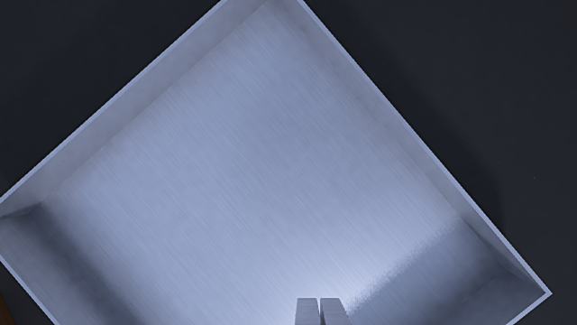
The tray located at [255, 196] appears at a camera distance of 0.28 m.
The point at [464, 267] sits 0.28 m from the camera.
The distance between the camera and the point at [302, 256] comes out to 0.28 m.
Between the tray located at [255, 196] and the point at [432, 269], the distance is 0.15 m.
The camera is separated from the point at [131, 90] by 0.24 m.
